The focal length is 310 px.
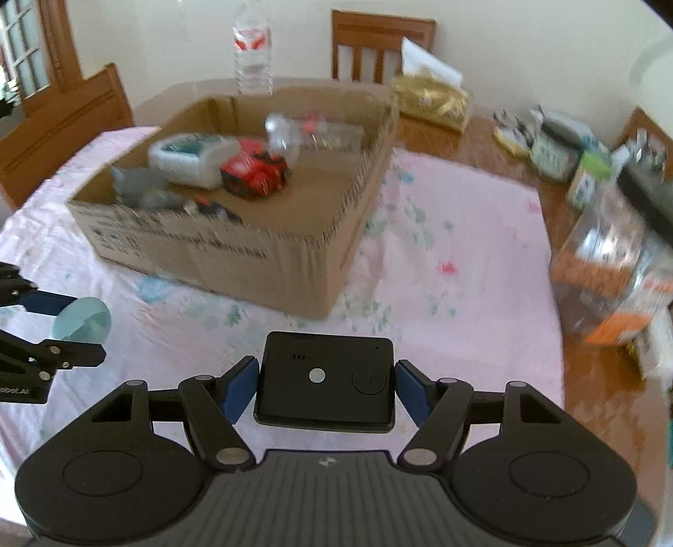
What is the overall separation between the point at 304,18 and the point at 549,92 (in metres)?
1.007

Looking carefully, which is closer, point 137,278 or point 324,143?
point 137,278

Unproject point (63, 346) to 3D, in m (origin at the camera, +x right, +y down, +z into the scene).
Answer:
(-0.168, 0.042, 0.138)

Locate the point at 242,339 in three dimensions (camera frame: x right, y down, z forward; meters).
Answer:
(-0.066, 0.046, 0.213)

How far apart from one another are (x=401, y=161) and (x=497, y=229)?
14.4cm

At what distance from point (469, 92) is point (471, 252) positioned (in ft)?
1.078

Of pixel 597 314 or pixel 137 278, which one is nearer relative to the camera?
pixel 597 314

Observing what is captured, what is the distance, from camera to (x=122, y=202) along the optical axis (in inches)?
8.77

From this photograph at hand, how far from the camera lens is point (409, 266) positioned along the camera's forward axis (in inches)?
10.16

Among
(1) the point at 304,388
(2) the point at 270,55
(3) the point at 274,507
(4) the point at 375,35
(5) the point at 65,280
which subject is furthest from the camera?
(4) the point at 375,35

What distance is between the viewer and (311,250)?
0.164 metres

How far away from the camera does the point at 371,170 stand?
232 millimetres

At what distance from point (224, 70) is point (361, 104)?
1.285 metres

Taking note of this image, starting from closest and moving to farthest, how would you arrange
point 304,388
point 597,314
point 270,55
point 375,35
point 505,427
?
point 505,427 → point 304,388 → point 597,314 → point 270,55 → point 375,35

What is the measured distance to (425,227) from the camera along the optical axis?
0.289 metres

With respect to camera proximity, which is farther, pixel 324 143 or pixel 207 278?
pixel 324 143

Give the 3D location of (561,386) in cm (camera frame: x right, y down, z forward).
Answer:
(17.3, 8.4, 18.7)

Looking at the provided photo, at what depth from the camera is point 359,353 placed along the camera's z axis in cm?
13.9

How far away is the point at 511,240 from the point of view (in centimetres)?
28.4

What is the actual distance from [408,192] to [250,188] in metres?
0.161

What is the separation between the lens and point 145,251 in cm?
21.6

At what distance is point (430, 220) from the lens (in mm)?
296

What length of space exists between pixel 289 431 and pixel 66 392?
18.7 cm
